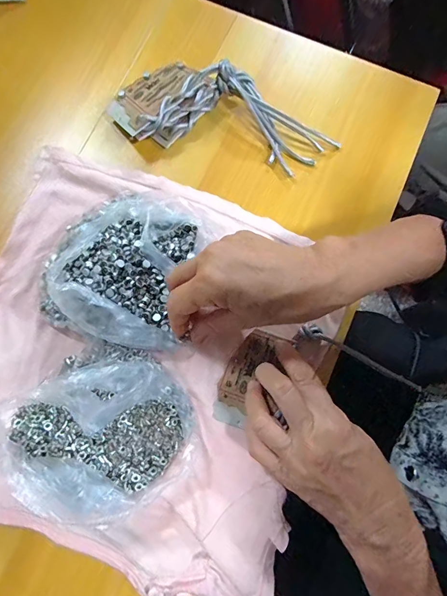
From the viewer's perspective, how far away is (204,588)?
24.7 cm

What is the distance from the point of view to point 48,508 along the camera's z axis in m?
0.234

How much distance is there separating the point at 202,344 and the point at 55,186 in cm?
20.3

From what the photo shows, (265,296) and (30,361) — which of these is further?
(30,361)

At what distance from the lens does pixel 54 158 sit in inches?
13.21

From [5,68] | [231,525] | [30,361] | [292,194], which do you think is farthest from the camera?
[5,68]

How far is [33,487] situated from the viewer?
0.240 metres

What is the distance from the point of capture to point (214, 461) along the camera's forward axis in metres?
0.275

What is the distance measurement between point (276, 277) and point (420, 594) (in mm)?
224

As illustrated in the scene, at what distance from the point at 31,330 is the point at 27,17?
339 mm

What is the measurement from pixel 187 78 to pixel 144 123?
0.057 metres

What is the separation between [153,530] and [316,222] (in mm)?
300

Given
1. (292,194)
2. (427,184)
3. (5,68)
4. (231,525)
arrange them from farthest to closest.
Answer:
(427,184)
(5,68)
(292,194)
(231,525)

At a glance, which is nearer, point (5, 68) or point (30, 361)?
point (30, 361)

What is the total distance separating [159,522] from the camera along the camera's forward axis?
0.265 metres

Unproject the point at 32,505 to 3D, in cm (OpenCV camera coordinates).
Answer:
(-13.6, 14.8, 23.7)

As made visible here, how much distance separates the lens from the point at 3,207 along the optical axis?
14.60 inches

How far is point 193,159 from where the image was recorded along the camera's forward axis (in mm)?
342

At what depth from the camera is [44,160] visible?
1.102 ft

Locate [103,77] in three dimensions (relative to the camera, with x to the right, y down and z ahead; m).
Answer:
(-0.133, -0.245, 0.402)

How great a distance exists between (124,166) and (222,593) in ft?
1.229

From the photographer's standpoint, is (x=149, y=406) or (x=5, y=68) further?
(x=5, y=68)

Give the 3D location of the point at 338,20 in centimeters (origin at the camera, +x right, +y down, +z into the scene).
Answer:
(30.5, -73.0, 96.4)
